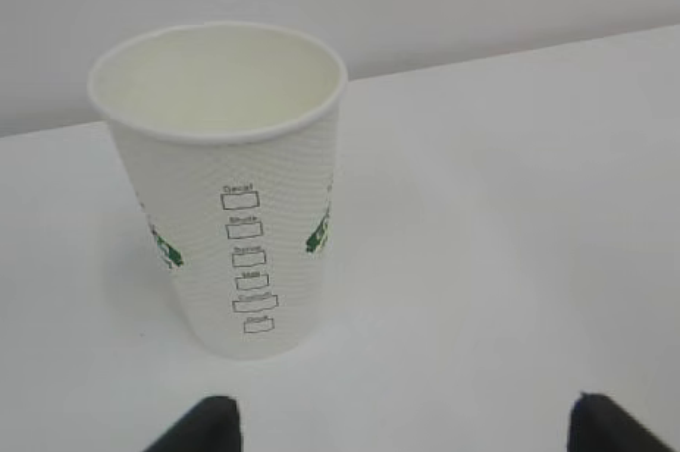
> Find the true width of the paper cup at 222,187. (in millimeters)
75 mm.
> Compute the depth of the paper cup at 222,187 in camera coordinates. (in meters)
0.235 m.
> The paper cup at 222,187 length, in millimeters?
122 mm.
